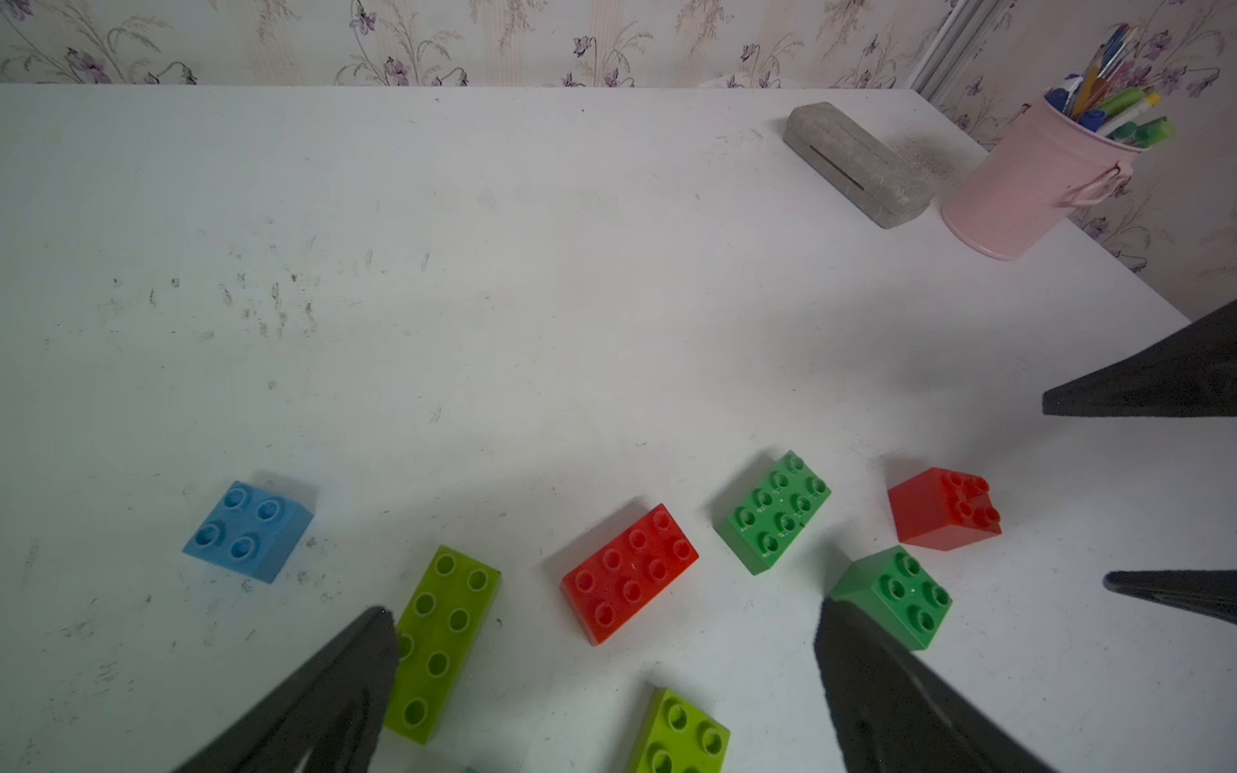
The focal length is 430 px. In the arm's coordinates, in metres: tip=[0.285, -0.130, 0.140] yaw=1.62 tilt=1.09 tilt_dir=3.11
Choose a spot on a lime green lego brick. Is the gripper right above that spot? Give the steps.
Lime green lego brick: at (444, 616)
Going straight down, the gripper lands at: (566, 668)
Offset right in the image ≈ -0.055 m
Offset up in the image ≈ 0.016 m
Image right, in the arm's axes = (cos(yaw), sin(yaw)) = (cos(1.62), sin(1.62)) = (-0.049, 0.999)
Image up, in the arm's axes = (-sin(yaw), cos(yaw)) = (-0.999, -0.049)
Move = offset right × image right + offset up × image up = -0.055 × (-0.049, 0.999) + 0.016 × (-0.999, -0.049) = (-0.013, -0.056) m
Goal = tip + move = (0.285, -0.130) + (-0.013, -0.056) = (0.272, -0.186) m
Length of the move = √((-0.013)² + (-0.056)²) = 0.057 m
Lined up (within 0.02 m)? 0.057 ≥ 0.02, so no
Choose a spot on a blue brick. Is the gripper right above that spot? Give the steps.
Blue brick: at (255, 524)
Going straight down, the gripper lands at: (566, 668)
Offset right in the image ≈ -0.142 m
Offset up in the image ≈ 0.048 m
Image right, in the arm's axes = (cos(yaw), sin(yaw)) = (cos(1.62), sin(1.62)) = (-0.049, 0.999)
Image up, in the arm's axes = (-sin(yaw), cos(yaw)) = (-0.999, -0.049)
Move = offset right × image right + offset up × image up = -0.142 × (-0.049, 0.999) + 0.048 × (-0.999, -0.049) = (-0.041, -0.144) m
Goal = tip + move = (0.285, -0.130) + (-0.041, -0.144) = (0.244, -0.274) m
Length of the move = √((-0.041)² + (-0.144)²) = 0.150 m
Lined up (within 0.02 m)? 0.150 ≥ 0.02, so no
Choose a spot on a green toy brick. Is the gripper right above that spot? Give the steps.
Green toy brick: at (767, 522)
Going straight down, the gripper lands at: (566, 668)
Offset right in the image ≈ 0.103 m
Offset up in the image ≈ 0.063 m
Image right, in the arm's axes = (cos(yaw), sin(yaw)) = (cos(1.62), sin(1.62)) = (-0.049, 0.999)
Image up, in the arm's axes = (-sin(yaw), cos(yaw)) = (-0.999, -0.049)
Move = offset right × image right + offset up × image up = 0.103 × (-0.049, 0.999) + 0.063 × (-0.999, -0.049) = (-0.068, 0.100) m
Goal = tip + move = (0.285, -0.130) + (-0.068, 0.100) = (0.217, -0.030) m
Length of the move = √((-0.068)² + 0.100²) = 0.121 m
Lined up (within 0.02 m)? 0.121 ≥ 0.02, so no
